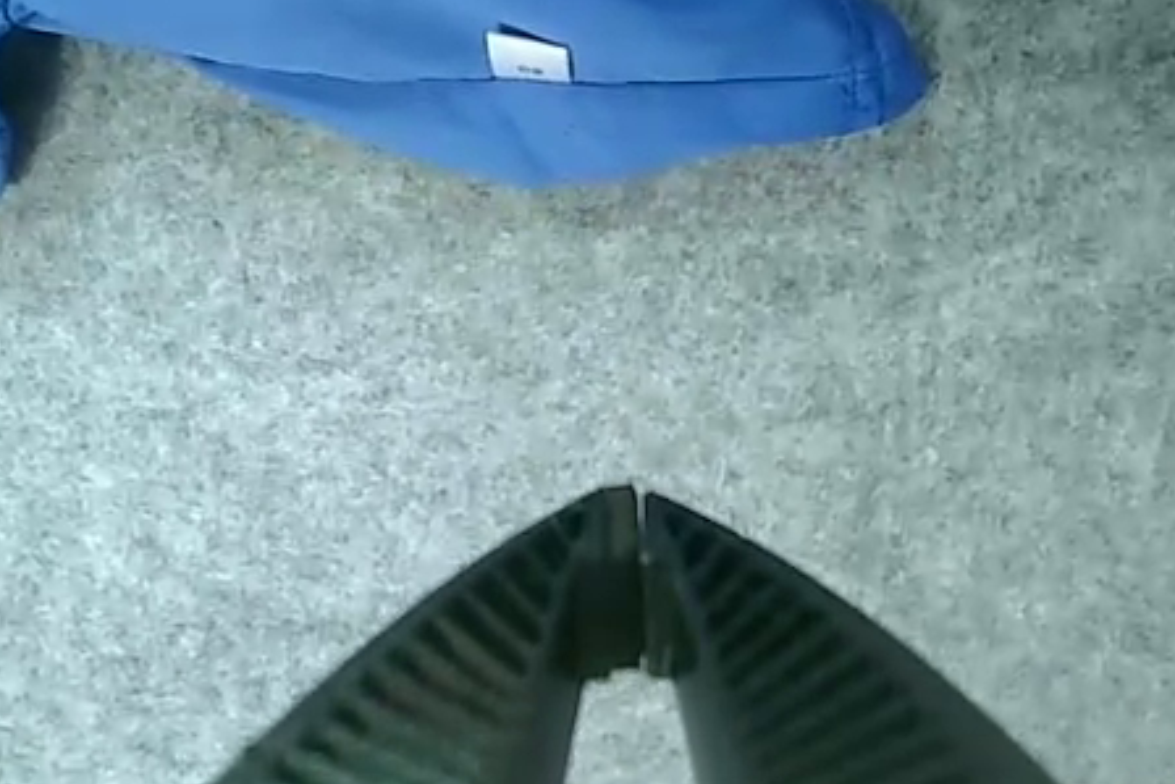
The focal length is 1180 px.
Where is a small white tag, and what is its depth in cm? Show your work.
Position in the image: (528, 58)
Edge pixels: (488, 55), (569, 60)
Span in the image = sqrt((569 - 488)**2 + (60 - 55)**2) = 81 px
Real span ~ 1.4 cm
Depth = focal length * real span / span in the image = 1180 * 1.4 / 81 = 20.4 cm
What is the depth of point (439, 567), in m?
0.264
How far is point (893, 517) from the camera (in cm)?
24.5
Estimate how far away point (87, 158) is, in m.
0.256
